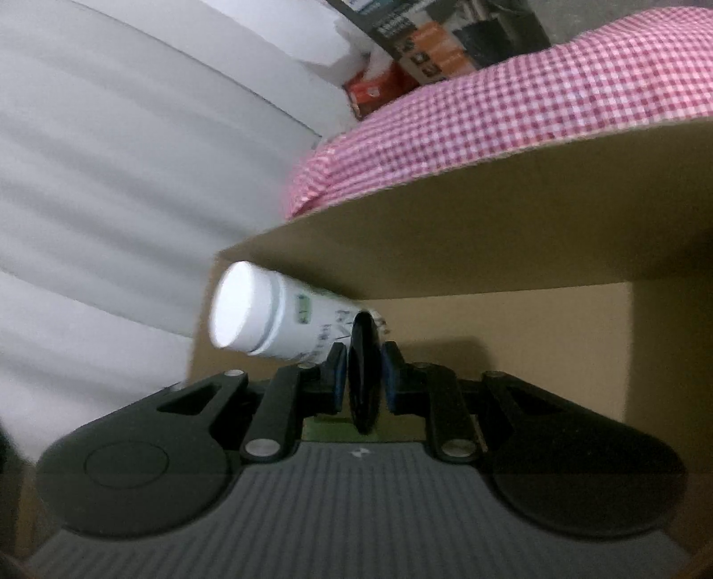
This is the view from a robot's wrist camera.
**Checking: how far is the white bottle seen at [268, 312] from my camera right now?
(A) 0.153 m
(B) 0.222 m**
(A)

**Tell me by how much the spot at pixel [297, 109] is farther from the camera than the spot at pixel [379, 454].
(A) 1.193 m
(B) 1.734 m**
(A)

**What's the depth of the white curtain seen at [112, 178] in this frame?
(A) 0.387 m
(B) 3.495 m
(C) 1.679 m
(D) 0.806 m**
(D)

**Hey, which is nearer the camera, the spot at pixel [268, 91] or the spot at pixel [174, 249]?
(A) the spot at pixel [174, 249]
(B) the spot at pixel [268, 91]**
(A)

